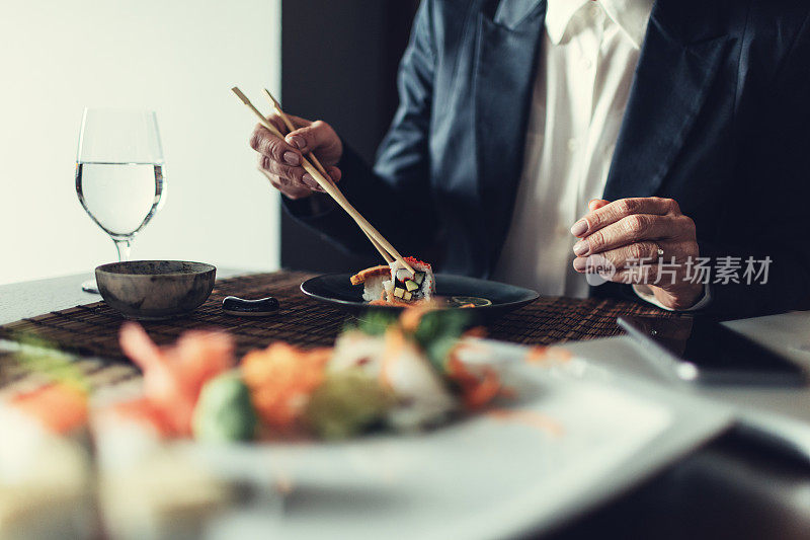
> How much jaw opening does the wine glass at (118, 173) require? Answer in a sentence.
My estimate is 8.5 cm.
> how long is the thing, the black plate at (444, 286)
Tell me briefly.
25.1 cm end to end.
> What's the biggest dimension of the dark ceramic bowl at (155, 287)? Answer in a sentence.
It's 10.4 cm long.
